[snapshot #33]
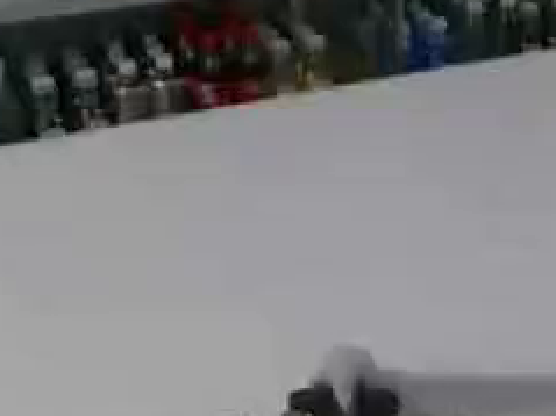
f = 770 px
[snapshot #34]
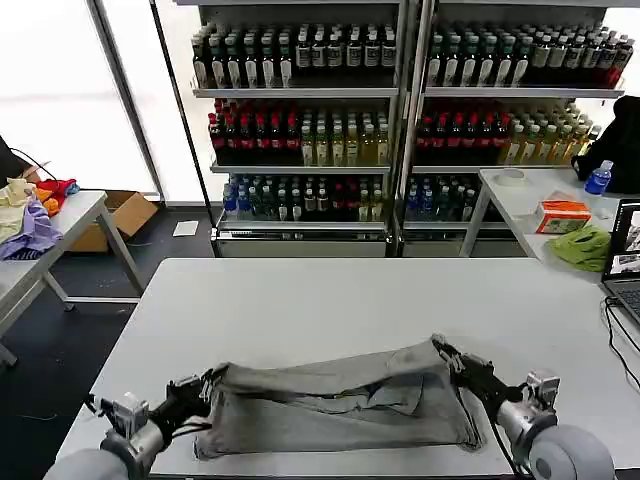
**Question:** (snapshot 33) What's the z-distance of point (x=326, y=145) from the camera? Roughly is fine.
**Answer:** From the lens, point (x=326, y=145) is about 0.56 m away.

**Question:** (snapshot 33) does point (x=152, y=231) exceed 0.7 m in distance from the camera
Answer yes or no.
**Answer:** no

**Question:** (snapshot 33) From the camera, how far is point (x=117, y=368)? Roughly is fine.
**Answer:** The distance from the camera to point (x=117, y=368) is 0.36 m.

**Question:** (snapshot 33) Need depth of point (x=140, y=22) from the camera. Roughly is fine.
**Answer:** The camera is separated from point (x=140, y=22) by 1.51 m.

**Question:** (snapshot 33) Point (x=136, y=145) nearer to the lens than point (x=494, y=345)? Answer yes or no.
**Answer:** no

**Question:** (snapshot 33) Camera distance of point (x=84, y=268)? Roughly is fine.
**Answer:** The distance from the camera to point (x=84, y=268) comes out to 0.44 m.

